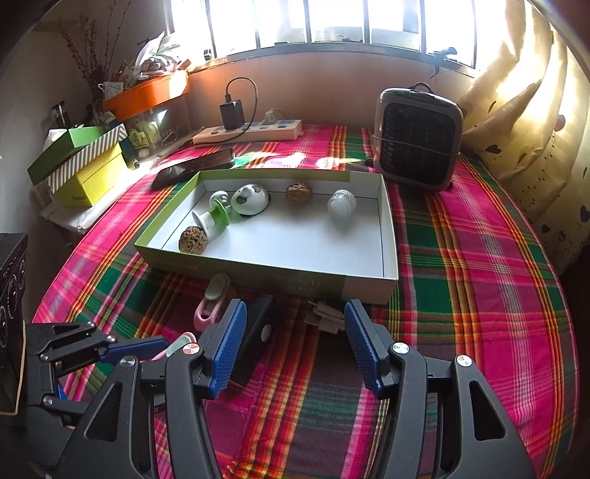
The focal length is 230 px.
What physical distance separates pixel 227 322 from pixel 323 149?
0.365 meters

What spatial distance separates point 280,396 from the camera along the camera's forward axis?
12.7 cm

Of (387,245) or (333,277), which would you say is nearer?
(333,277)

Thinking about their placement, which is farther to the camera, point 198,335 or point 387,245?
point 387,245

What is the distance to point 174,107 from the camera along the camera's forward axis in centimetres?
49.9

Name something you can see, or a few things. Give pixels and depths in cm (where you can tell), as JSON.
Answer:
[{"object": "curtain", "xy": [523, 111]}, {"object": "phone", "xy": [195, 170]}, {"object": "small heater", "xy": [416, 140], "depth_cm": 22.7}, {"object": "white cable", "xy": [326, 313]}, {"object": "green-sided box", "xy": [331, 286], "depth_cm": 15.9}]

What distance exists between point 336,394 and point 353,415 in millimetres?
20

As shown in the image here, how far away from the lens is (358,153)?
0.363 m

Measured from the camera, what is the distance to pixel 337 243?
0.706ft

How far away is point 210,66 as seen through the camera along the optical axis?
47.2cm

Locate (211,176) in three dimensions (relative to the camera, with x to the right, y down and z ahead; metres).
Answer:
(-0.112, -0.096, 0.285)

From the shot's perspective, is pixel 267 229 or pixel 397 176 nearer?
pixel 267 229

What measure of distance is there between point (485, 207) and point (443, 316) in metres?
0.221

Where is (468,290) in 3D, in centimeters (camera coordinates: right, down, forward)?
(16.3, 4.0, 16.3)

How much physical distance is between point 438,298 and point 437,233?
87mm

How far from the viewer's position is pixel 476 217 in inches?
9.06

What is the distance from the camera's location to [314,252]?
0.690 ft

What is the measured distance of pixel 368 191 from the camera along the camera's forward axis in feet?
0.830
